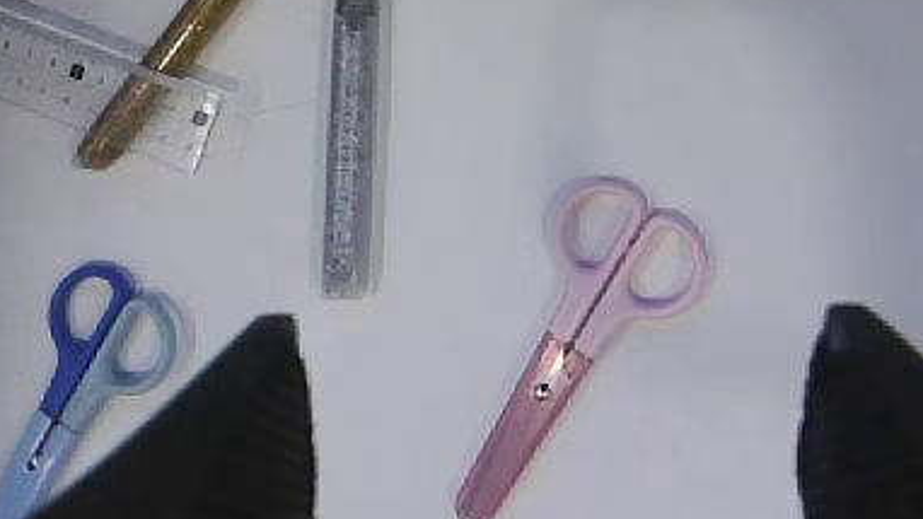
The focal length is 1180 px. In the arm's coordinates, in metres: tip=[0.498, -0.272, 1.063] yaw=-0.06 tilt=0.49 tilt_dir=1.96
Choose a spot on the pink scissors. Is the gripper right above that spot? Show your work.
Pink scissors: pixel (593, 339)
Where the gripper would land: (717, 179)
Error right in the picture ≈ -0.040 m
Error up in the picture ≈ -0.052 m
Picture right, in the arm's axes = (cos(yaw), sin(yaw)) = (cos(-0.06), sin(-0.06)) = (0.998, -0.060)
Picture up, in the arm's axes = (-sin(yaw), cos(yaw)) = (0.060, 0.998)
Move = error right × picture right + error up × picture up = -0.040 × (0.998, -0.060) + (-0.052) × (0.060, 0.998) = (-0.043, -0.049) m
New position = tip + move = (0.498, -0.272) + (-0.043, -0.049) = (0.455, -0.321) m
Distance to move = √((-0.043)² + (-0.049)²) = 0.065 m
Lined up (within 0.02 m)? 0.065 ≥ 0.02, so no
